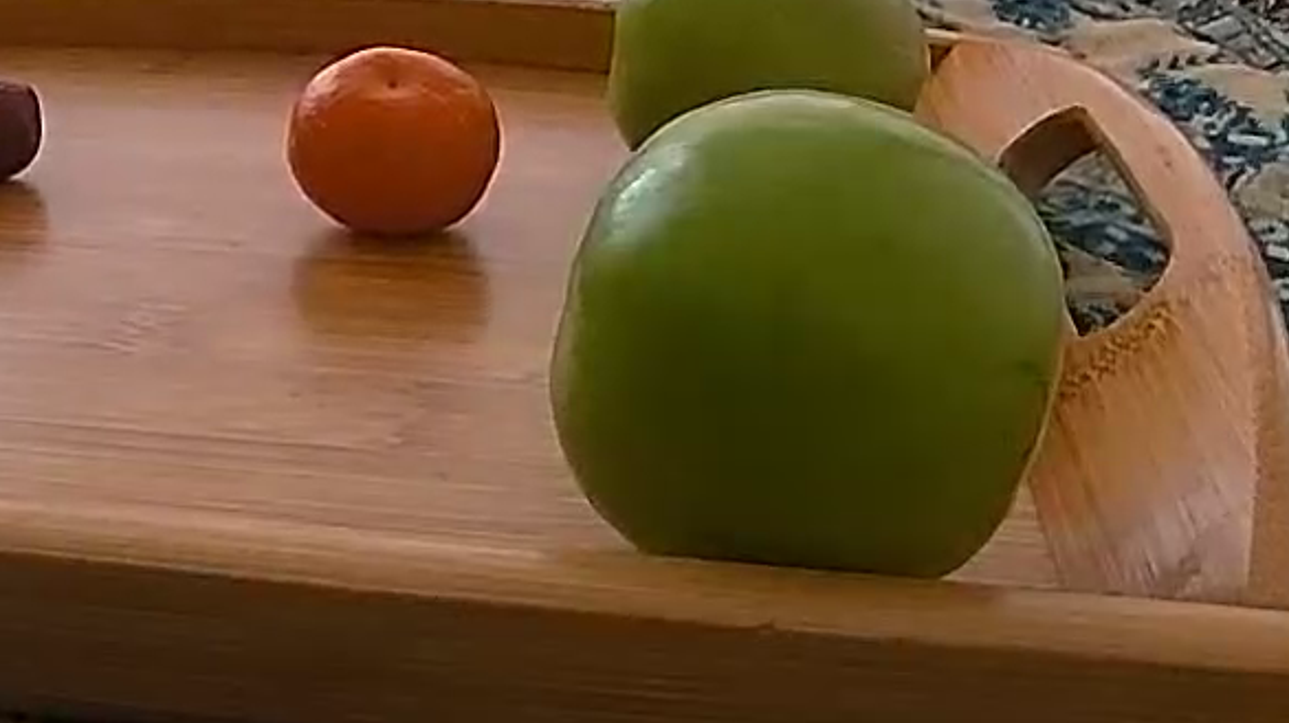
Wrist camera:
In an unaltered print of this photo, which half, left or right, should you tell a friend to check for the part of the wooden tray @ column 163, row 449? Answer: Left
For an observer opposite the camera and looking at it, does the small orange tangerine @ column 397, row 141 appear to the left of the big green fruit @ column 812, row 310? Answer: No
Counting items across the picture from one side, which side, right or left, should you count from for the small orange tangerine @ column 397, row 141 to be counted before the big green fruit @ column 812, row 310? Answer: Left
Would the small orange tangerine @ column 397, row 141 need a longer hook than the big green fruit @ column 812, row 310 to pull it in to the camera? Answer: Yes
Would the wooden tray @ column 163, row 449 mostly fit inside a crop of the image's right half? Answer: No
